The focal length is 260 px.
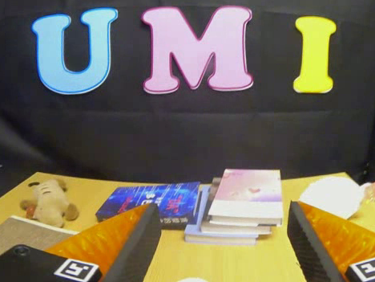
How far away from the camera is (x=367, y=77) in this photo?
0.805 meters

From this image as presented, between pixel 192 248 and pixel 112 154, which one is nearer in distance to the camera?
pixel 192 248

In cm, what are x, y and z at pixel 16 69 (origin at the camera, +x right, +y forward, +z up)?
(-70.1, 85.7, 28.1)

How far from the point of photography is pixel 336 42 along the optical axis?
0.766 meters

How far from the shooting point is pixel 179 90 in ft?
2.793

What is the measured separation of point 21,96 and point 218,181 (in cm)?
82.9

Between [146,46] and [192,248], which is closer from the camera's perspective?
[192,248]

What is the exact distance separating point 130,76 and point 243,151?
1.591ft

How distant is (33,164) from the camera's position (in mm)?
993

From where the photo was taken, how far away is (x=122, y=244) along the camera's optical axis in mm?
110

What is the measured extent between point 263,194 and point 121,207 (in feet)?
1.176

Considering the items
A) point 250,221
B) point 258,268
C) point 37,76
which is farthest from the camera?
point 37,76

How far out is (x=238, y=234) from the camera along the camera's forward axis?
53.7 cm

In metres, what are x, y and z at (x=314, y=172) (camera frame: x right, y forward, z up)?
(0.486, 0.940, -0.156)

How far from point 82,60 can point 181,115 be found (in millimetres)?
416

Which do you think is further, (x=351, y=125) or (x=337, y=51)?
(x=351, y=125)

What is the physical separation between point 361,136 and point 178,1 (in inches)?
35.60

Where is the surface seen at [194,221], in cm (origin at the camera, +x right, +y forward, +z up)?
(1.0, 58.9, -21.5)

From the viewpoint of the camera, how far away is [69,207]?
0.687m

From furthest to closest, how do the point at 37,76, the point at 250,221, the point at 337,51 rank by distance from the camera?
1. the point at 37,76
2. the point at 337,51
3. the point at 250,221

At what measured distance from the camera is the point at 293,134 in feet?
2.911

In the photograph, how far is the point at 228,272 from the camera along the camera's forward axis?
0.469 m

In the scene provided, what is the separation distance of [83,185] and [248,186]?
0.566 metres
